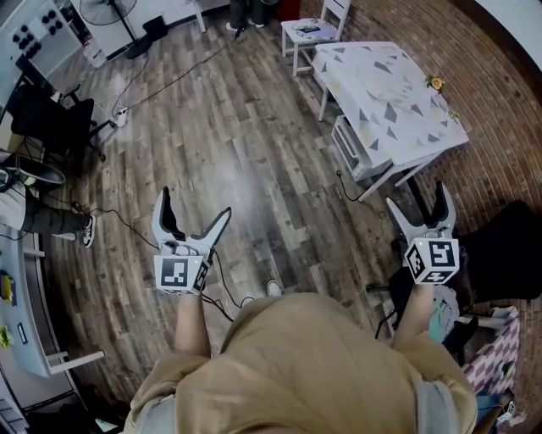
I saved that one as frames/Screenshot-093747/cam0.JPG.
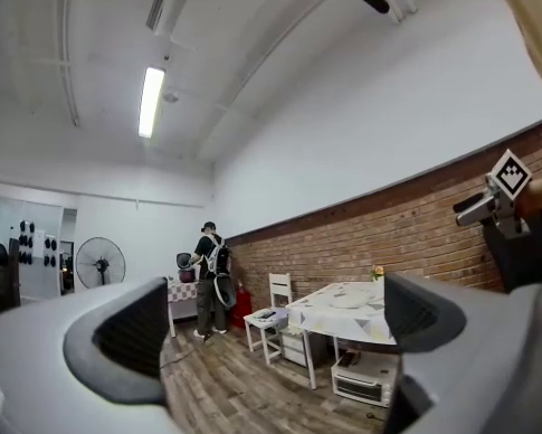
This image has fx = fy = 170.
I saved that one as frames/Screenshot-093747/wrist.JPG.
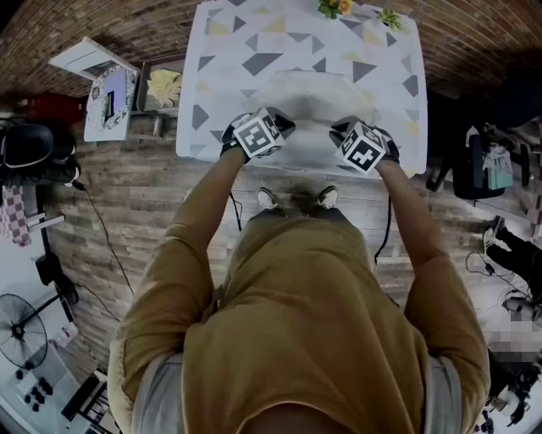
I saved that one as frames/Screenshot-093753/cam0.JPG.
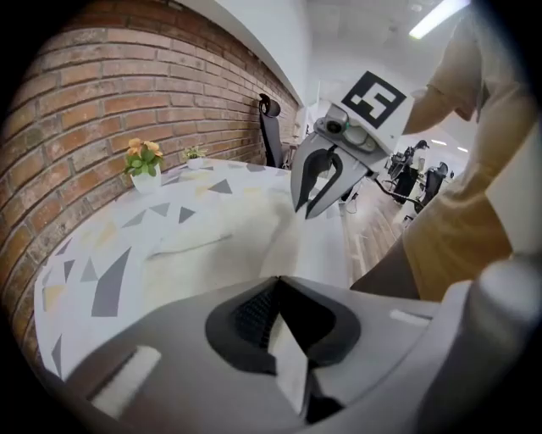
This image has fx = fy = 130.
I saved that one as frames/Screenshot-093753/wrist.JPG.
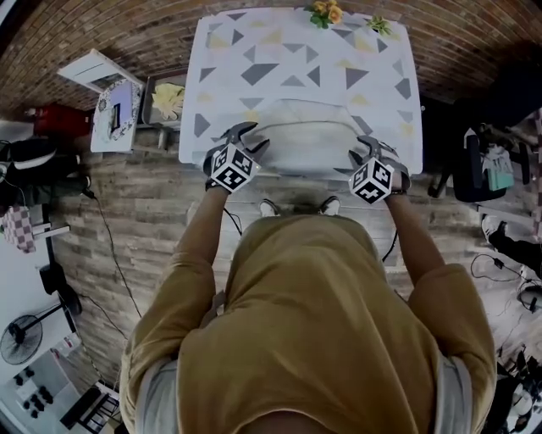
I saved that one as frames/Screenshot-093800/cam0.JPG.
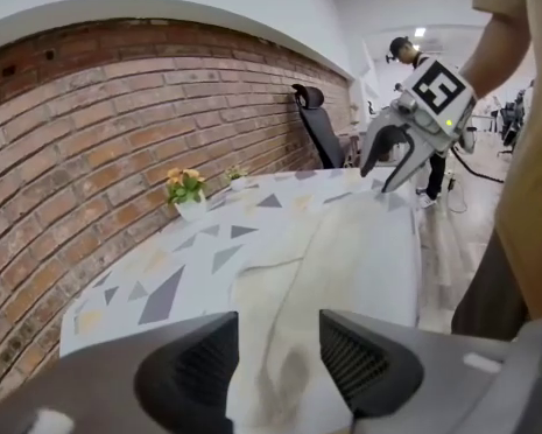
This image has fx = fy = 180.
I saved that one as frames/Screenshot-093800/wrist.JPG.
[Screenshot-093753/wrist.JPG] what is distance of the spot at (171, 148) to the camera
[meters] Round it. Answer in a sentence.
The spot at (171, 148) appears at a camera distance of 0.4 m.
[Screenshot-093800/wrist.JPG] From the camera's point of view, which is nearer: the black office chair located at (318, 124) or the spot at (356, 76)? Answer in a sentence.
For the black office chair located at (318, 124) versus the spot at (356, 76), closer to the camera is the black office chair located at (318, 124).
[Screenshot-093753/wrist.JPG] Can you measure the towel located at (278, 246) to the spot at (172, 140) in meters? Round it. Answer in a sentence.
The towel located at (278, 246) and the spot at (172, 140) sit about 0.6 m from each other.
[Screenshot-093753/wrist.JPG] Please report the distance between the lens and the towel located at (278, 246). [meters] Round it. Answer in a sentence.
The towel located at (278, 246) has a depth from the camera of 0.2 m.
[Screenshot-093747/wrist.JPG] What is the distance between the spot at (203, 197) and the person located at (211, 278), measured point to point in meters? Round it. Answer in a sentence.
The 3D distance between the spot at (203, 197) and the person located at (211, 278) comes to 1.7 m.
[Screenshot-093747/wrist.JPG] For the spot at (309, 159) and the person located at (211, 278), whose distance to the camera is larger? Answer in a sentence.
Out of the spot at (309, 159) and the person located at (211, 278), the one further from the camera is the person located at (211, 278).
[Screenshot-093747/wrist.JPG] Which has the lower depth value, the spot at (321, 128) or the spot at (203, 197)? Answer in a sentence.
Between the spot at (321, 128) and the spot at (203, 197), the one closer to the camera is the spot at (321, 128).
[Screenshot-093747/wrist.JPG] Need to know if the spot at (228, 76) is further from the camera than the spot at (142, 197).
no
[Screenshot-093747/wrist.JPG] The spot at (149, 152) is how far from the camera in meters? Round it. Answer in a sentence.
The scene depth at the spot at (149, 152) is 2.6 m.
